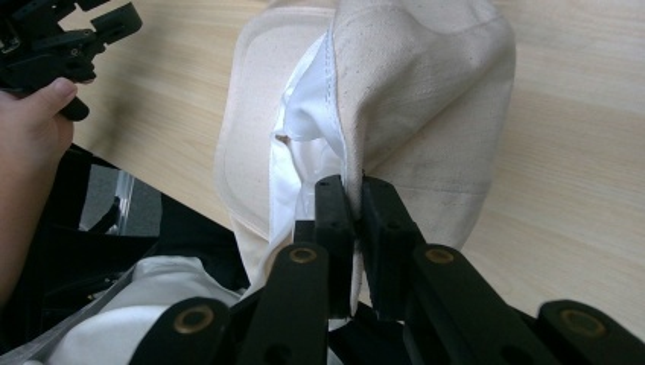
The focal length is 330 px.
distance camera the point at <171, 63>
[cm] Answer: 36.2cm
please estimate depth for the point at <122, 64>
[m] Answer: 0.402m
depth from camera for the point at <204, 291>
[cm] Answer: 36.0cm
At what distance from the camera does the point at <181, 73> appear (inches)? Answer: 14.0in
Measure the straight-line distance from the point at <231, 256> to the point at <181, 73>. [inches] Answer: 8.4in
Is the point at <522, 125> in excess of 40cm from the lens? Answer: no
